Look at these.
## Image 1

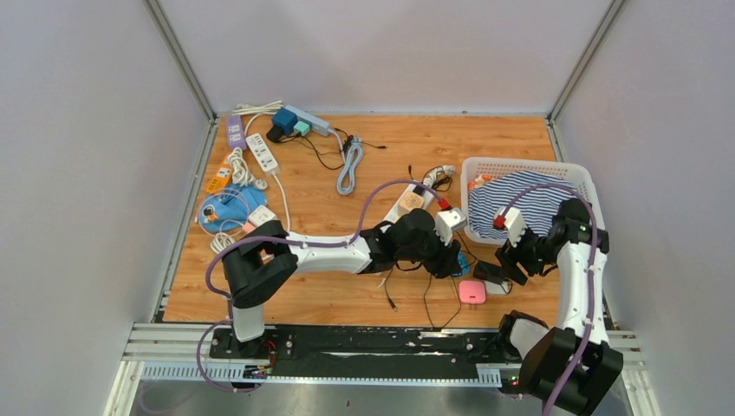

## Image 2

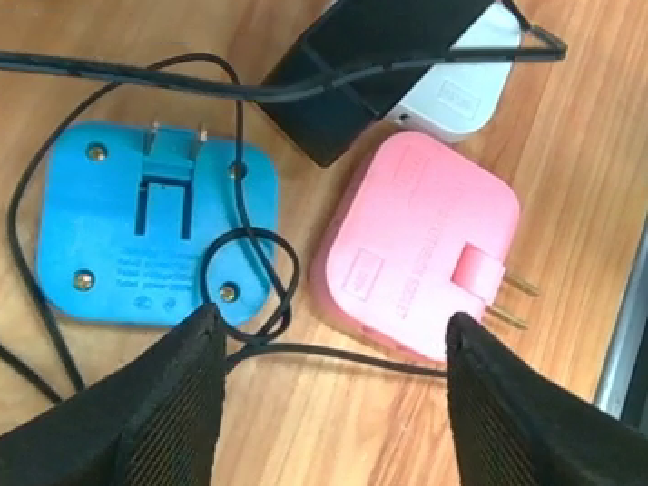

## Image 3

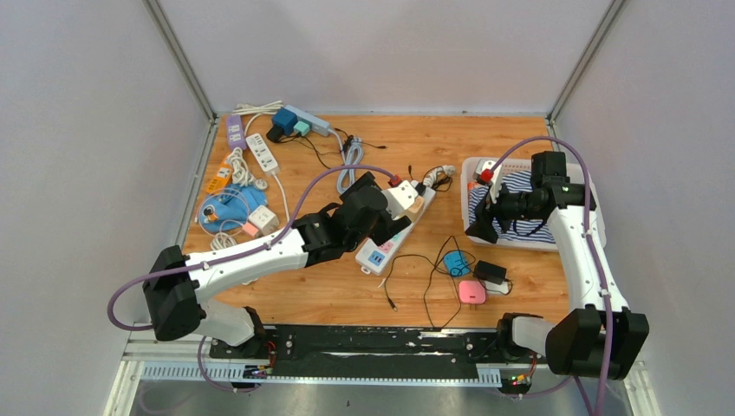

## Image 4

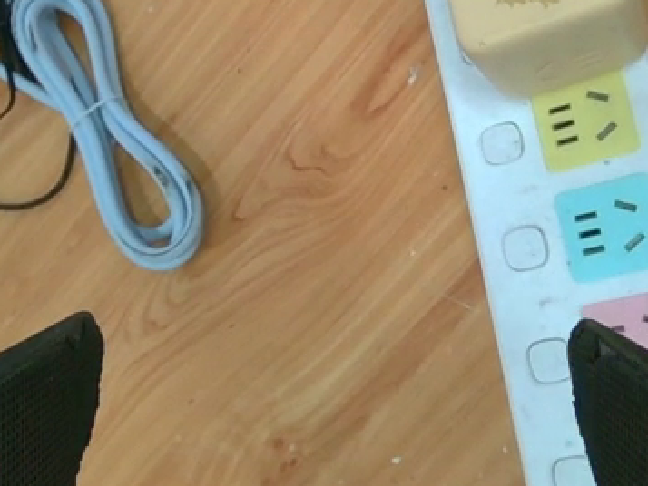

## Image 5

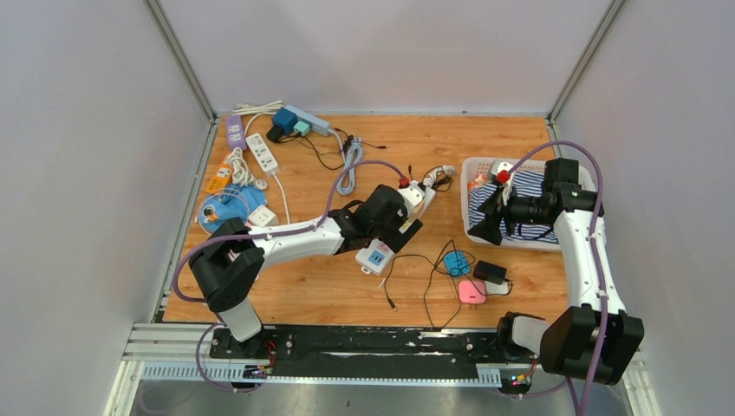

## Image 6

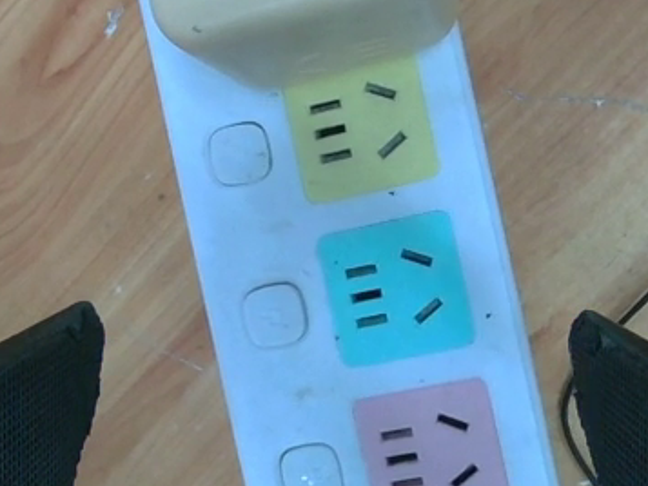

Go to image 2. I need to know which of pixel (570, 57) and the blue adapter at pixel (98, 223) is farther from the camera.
pixel (570, 57)
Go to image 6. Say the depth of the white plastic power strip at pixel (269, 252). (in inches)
7.8
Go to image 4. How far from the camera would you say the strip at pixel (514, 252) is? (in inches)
11.4
